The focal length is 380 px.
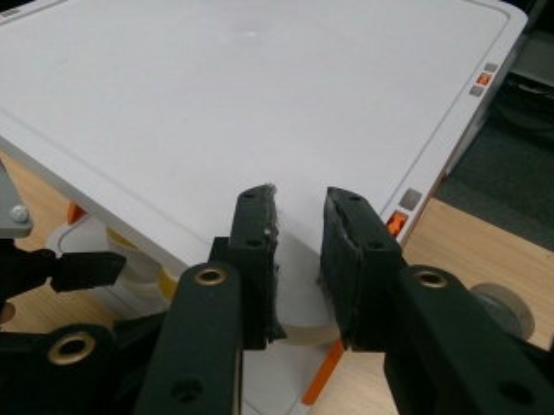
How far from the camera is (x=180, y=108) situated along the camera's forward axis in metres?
0.156

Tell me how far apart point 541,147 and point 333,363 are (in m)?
1.643

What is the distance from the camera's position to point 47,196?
34.3 cm

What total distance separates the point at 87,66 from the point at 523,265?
1.148 feet

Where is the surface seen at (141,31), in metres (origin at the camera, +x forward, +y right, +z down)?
(0.198, -0.073, -0.094)

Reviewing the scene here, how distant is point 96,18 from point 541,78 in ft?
5.075

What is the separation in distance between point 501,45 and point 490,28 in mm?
23

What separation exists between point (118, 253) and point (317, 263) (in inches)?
7.24

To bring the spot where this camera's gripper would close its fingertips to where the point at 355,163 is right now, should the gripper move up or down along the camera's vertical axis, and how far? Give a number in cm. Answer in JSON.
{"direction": "up", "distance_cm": 2.3}

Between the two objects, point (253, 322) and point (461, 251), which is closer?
point (253, 322)

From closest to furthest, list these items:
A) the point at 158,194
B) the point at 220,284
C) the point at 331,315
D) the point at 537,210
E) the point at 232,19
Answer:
the point at 220,284 < the point at 331,315 < the point at 158,194 < the point at 232,19 < the point at 537,210

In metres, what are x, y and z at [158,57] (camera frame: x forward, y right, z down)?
(0.181, -0.058, -0.073)

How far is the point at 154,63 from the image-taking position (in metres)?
0.178

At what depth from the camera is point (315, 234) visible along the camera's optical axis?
0.102 m

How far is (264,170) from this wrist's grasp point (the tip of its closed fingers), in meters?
0.030

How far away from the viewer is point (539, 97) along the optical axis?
169.5 cm

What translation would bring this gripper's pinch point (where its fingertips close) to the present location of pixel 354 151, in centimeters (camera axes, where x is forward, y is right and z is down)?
(3.0, 2.3, -2.8)

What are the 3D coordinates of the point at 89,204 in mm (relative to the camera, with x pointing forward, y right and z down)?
(122, -62, -1)

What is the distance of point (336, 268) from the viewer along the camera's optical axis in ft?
0.276

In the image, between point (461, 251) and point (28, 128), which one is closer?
point (28, 128)

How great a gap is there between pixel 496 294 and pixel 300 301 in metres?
0.273

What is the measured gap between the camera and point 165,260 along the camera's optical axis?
0.365 feet

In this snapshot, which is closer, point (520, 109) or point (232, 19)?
point (232, 19)

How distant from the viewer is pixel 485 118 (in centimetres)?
153.4

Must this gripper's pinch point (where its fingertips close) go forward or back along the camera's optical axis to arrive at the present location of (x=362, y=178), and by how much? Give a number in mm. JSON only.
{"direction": "forward", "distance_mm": 20}

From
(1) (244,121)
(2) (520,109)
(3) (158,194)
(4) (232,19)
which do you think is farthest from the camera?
(2) (520,109)

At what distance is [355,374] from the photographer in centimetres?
25.5
